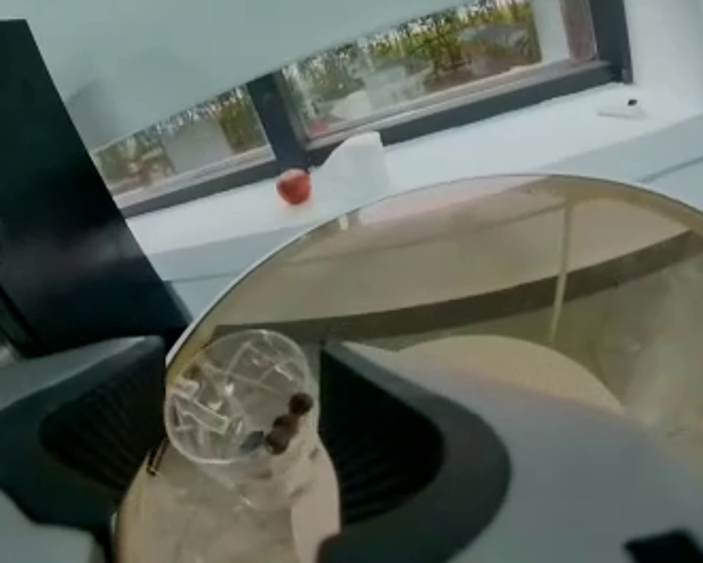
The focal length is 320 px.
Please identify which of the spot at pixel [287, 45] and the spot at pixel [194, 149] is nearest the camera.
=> the spot at pixel [287, 45]
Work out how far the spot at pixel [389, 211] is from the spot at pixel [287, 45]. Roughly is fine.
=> approx. 43 centimeters
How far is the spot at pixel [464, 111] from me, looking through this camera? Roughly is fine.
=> approx. 74 centimeters
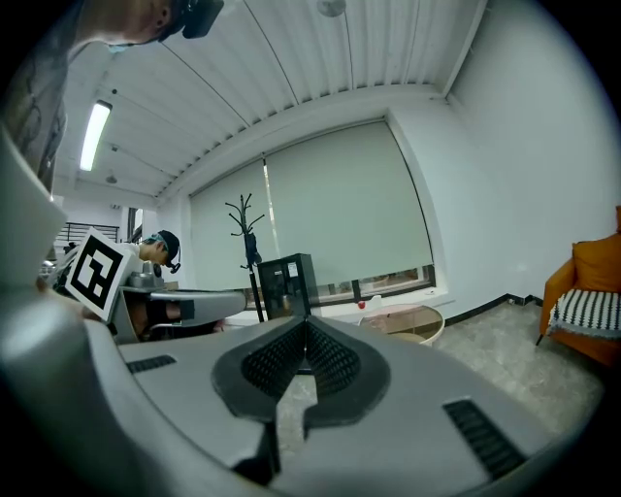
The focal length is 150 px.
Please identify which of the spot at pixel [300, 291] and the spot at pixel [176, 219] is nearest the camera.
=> the spot at pixel [300, 291]
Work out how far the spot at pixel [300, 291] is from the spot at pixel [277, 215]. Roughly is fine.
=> approx. 107 centimeters
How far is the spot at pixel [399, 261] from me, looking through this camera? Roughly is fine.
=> approx. 140 centimeters
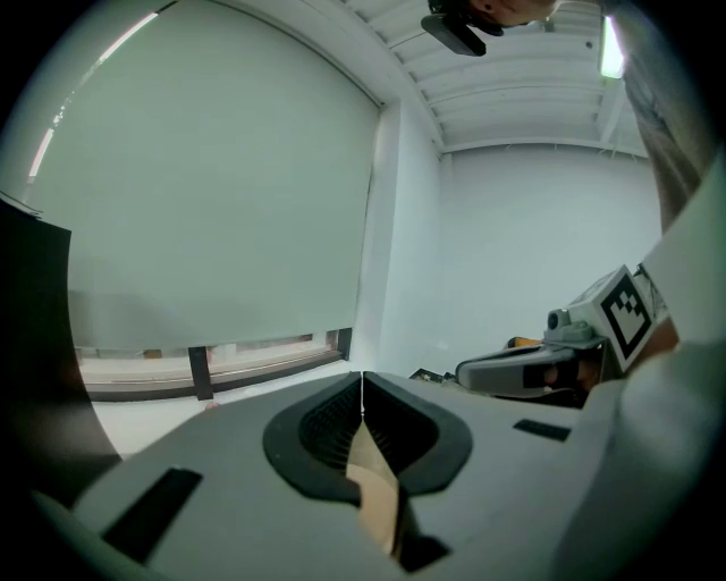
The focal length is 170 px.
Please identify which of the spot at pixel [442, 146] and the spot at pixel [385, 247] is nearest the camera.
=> the spot at pixel [385, 247]
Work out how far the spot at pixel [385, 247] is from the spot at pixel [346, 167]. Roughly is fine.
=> approx. 55 centimeters
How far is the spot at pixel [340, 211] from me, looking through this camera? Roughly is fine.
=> approx. 92 centimeters
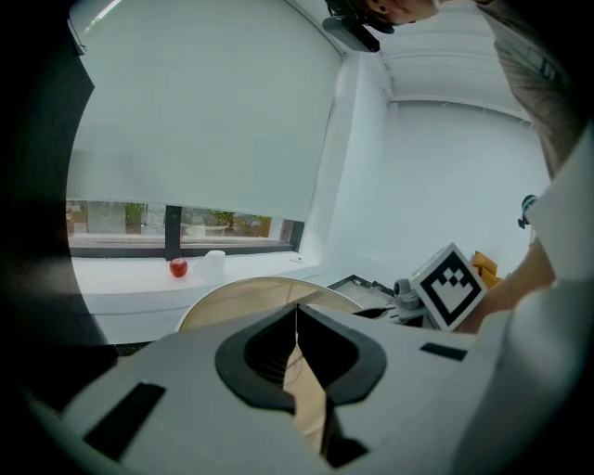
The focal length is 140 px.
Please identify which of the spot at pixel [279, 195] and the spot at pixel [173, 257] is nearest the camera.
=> the spot at pixel [173, 257]
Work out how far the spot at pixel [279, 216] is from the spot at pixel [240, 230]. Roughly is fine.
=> approx. 37 centimeters
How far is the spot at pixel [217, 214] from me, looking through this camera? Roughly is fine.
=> approx. 89 centimeters
